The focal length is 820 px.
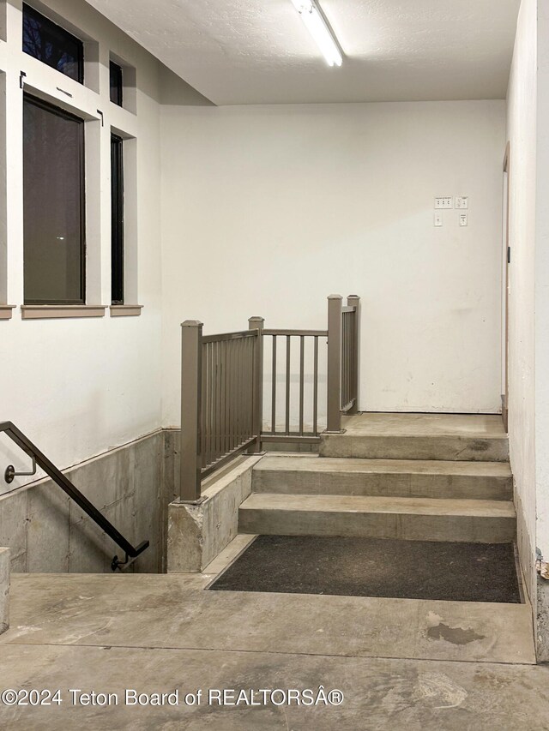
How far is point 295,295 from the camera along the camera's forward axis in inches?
277

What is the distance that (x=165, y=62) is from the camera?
578 cm

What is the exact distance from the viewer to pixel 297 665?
9.71 feet

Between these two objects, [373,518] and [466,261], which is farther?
[466,261]

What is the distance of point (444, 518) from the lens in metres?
4.66

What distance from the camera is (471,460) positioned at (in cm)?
551

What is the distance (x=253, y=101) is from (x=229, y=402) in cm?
313

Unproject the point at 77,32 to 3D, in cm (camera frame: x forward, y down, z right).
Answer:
(559, -227, -134)

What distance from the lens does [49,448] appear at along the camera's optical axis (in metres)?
5.15

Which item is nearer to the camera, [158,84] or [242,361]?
[242,361]

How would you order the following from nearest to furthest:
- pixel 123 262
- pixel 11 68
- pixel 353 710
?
pixel 353 710, pixel 11 68, pixel 123 262

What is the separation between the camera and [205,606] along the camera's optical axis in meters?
3.63

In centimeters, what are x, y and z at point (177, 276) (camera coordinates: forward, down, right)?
(720, -78, -85)

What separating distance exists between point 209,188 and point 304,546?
367 centimetres

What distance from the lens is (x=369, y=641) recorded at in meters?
3.19

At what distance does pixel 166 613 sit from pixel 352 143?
4604 millimetres

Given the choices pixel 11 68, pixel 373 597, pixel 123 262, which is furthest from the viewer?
pixel 123 262

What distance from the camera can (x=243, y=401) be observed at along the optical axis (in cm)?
529

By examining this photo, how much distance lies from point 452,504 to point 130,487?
2617mm

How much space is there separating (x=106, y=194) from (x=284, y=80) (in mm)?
1611

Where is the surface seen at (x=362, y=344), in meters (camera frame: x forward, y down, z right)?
(6.96, -0.18, 0.75)

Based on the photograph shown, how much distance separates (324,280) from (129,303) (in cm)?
166

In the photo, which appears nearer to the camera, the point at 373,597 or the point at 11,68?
the point at 373,597
